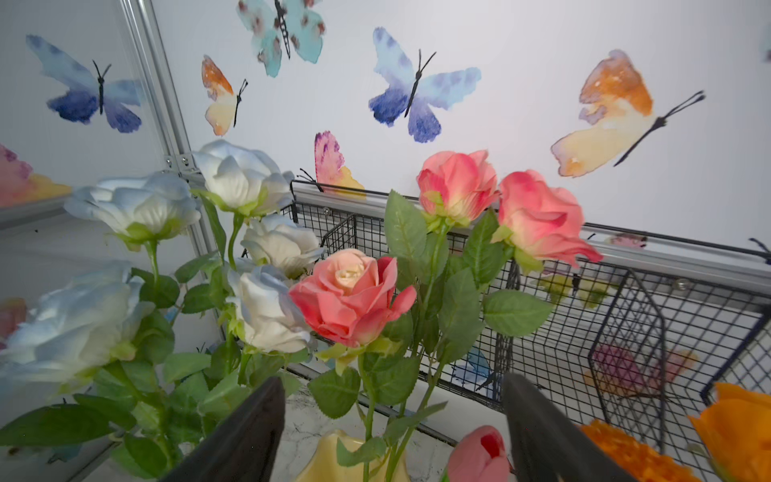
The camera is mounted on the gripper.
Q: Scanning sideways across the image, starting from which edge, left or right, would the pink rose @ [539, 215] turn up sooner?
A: Right.
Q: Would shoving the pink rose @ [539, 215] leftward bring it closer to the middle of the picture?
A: Yes.
